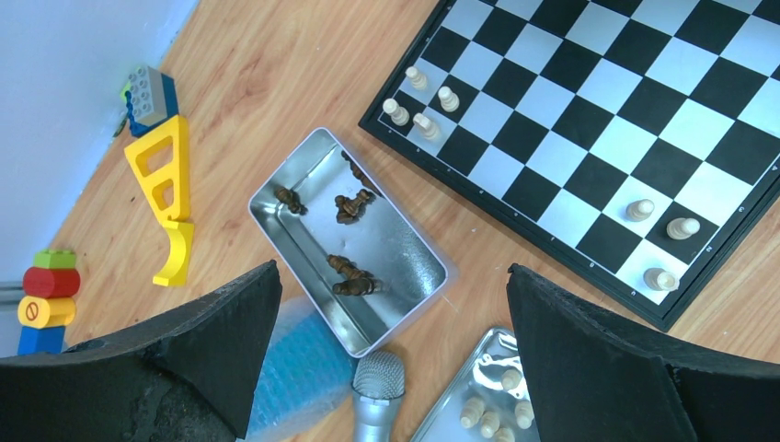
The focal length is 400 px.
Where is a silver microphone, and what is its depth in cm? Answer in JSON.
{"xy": [377, 384], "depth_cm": 34.0}
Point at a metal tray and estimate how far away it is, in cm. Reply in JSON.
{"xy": [380, 241], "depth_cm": 39.5}
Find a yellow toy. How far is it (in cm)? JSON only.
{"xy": [171, 276], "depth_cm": 45.9}
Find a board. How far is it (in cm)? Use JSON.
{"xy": [618, 110], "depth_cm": 31.6}
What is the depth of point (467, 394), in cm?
35.2
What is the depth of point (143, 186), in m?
0.494
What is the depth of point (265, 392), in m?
0.279
